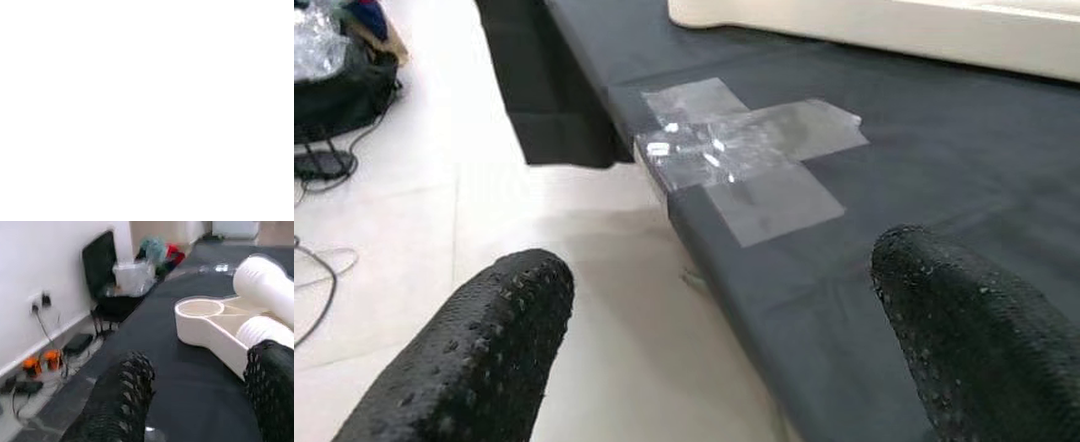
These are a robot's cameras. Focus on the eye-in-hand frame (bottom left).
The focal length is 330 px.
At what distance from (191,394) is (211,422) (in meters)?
0.036

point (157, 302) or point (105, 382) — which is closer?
point (105, 382)

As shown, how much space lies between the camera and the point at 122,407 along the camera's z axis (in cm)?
7.2

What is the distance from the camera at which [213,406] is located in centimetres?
25.2

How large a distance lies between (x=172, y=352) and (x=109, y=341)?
0.079 m

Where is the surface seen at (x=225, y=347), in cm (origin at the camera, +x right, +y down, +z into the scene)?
(7.0, 1.4, 28.8)

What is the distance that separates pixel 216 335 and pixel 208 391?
0.056m

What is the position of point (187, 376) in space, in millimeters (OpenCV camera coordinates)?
(37, 40, 292)

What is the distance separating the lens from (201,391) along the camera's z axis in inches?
10.70

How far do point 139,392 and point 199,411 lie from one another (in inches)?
6.91

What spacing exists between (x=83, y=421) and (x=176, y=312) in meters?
0.269

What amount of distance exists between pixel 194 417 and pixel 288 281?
163 millimetres

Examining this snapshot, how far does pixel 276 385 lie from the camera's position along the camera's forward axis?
7.6 centimetres

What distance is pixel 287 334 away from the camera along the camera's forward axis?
10.31 inches

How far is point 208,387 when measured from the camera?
0.903 feet

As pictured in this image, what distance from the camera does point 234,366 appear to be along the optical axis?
28.2 centimetres

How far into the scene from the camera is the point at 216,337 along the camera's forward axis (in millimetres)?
301

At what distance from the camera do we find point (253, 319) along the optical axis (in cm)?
28.4

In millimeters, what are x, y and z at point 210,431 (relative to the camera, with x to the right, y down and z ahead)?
(45, 71, 229)
